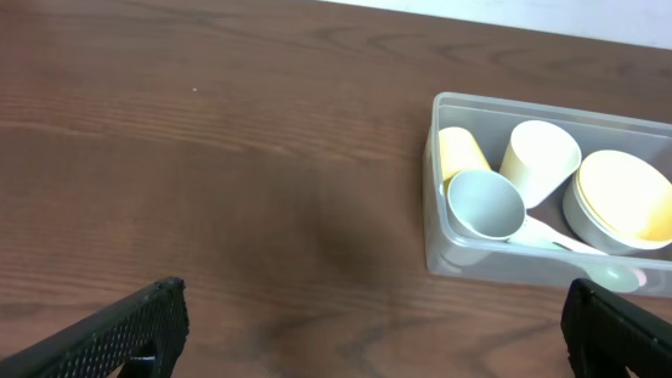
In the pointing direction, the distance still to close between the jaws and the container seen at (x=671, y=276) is 20.2 cm.
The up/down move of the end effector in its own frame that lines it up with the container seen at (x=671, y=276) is 17.9 cm down.
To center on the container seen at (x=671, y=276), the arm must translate right.
